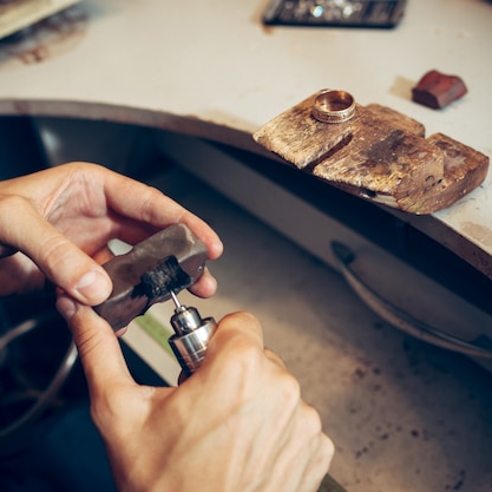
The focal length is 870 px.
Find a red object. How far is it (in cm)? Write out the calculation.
Pixel: (438, 90)
Endpoints: (412, 93), (465, 86)
Apparent size = sqrt((465 - 412)^2 + (93 - 86)^2) = 53 px
Real size: about 3.5 cm
Depth = focal length * real size / apparent size = 870 * 3.5 / 53 = 57.5 cm
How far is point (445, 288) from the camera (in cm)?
55.8
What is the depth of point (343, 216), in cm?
62.1
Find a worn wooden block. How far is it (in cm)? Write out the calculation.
Pixel: (378, 156)
Endpoints: (255, 132), (481, 179)
Apparent size = sqrt((481 - 255)^2 + (179 - 132)^2) = 231 px
Real size: about 13.5 cm
Depth = focal length * real size / apparent size = 870 * 13.5 / 231 = 50.8 cm
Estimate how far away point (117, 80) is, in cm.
66.0
